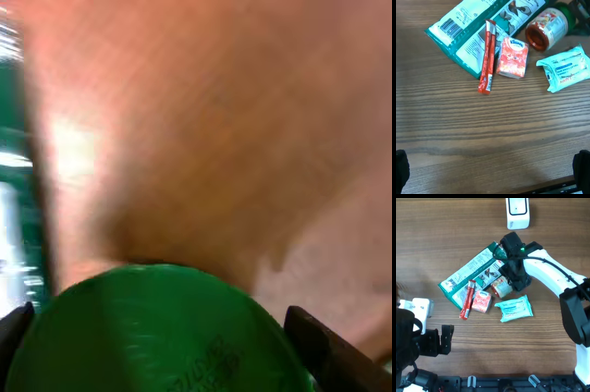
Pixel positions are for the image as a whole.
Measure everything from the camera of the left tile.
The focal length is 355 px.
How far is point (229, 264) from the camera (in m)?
0.111
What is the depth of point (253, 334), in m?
0.080
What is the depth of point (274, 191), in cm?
9.8
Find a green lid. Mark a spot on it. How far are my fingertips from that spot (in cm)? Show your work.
Where the fingertips would meet: at (159, 324), depth ≈ 9.5 cm
Green lid: at (158, 326), depth ≈ 7.9 cm
Forward = object depth - fingertip depth = 7.9 - 9.5 = -1.6 cm
Right of the fingertips ≈ 0.0 cm
Down from the fingertips ≈ -0.5 cm
Distance = √(forward² + right² + down²) = √((-1.6)² + 0.0² + (-0.5)²) = 1.7 cm
